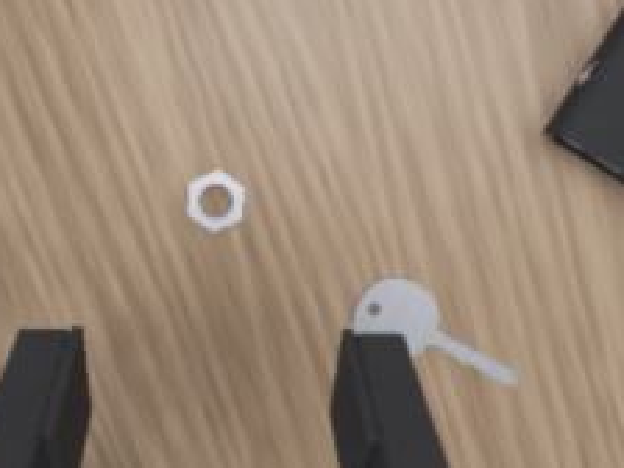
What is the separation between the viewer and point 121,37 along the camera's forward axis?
0.201m

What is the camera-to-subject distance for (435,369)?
0.727 ft

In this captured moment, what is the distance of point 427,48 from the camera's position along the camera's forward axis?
0.209 meters

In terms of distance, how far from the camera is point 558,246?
22.0 centimetres

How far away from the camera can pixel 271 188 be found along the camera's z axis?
210 mm

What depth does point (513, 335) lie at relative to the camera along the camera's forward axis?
222 mm

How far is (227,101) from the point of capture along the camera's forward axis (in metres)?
0.206
